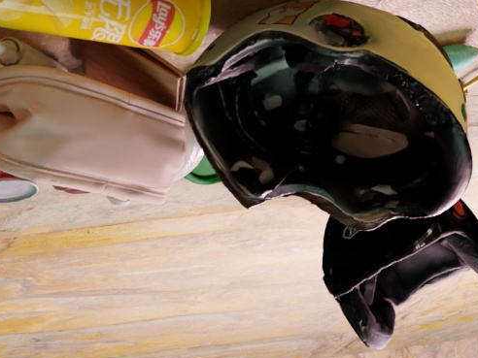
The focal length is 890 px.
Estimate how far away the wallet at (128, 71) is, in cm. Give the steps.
Edges: (75, 46), (181, 87)
Actual size ~ 10.7 cm
Apparent size = sqrt((181 - 75)**2 + (87 - 46)**2) = 114 px
Depth = focal length * actual size / apparent size = 890 * 10.7 / 114 = 83.5 cm
